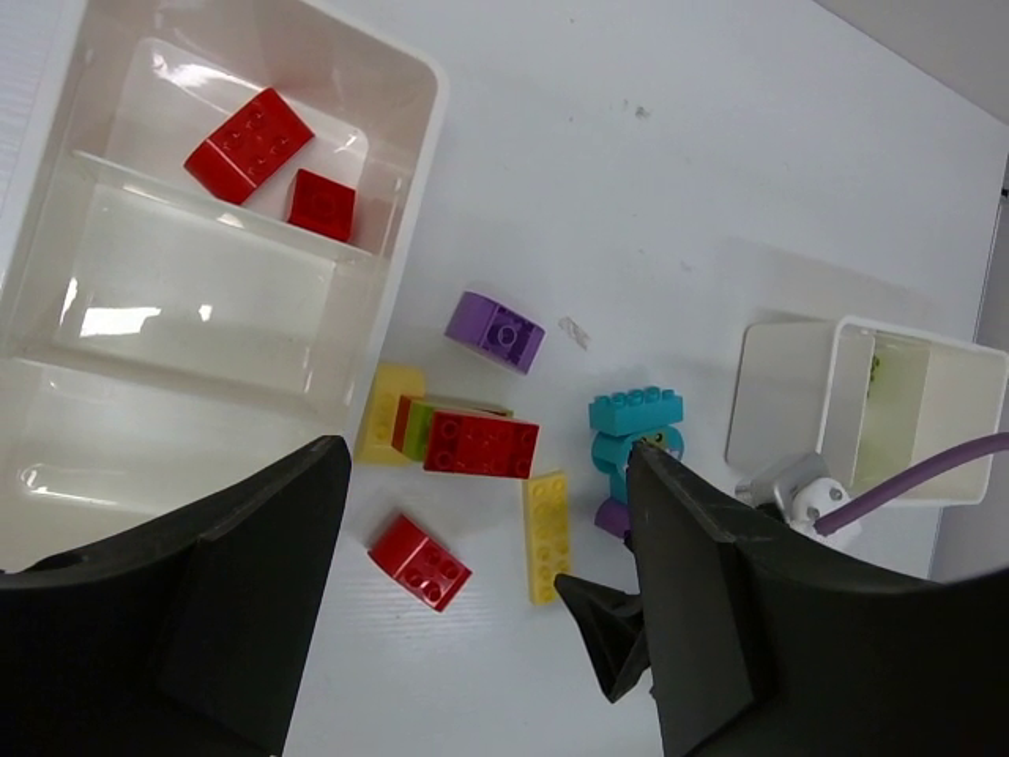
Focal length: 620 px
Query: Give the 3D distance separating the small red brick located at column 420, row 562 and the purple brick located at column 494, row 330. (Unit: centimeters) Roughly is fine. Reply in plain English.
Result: 15cm
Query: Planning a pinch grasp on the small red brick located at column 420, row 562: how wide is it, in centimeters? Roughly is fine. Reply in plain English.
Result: Just about 3cm.
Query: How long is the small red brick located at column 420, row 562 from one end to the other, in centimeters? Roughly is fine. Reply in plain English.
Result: Roughly 6cm at its longest.
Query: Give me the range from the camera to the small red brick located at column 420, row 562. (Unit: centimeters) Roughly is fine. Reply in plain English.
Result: Depth: 37cm.
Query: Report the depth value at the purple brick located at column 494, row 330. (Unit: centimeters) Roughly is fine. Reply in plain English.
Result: Around 39cm.
